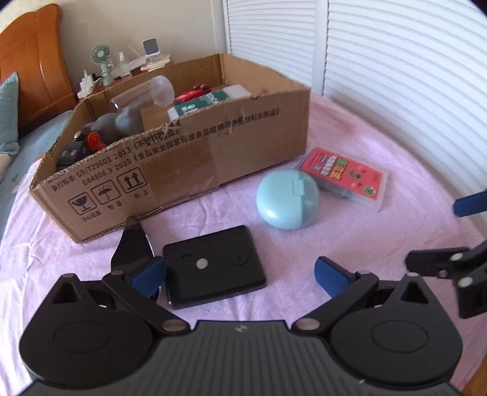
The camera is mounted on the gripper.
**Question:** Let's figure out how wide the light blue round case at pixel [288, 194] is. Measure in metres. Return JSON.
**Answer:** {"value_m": 0.049}

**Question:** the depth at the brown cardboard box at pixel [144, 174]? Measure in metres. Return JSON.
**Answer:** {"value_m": 0.161}

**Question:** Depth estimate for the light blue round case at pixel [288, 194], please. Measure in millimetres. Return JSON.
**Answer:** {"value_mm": 169}

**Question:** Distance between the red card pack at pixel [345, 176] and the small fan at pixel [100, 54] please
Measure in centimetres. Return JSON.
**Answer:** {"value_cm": 108.0}

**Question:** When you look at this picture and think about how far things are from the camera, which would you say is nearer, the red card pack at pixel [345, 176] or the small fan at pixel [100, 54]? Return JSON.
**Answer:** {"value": "red card pack"}

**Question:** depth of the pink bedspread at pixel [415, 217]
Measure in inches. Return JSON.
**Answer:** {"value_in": 6.5}

